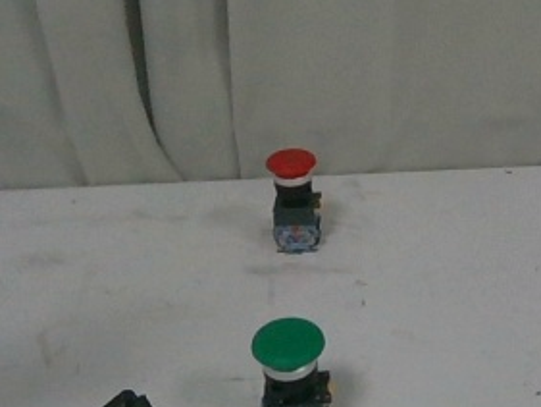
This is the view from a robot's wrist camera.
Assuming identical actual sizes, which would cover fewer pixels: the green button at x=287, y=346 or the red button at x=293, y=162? the red button
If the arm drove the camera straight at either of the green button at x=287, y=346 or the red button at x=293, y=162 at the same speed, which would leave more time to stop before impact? the red button
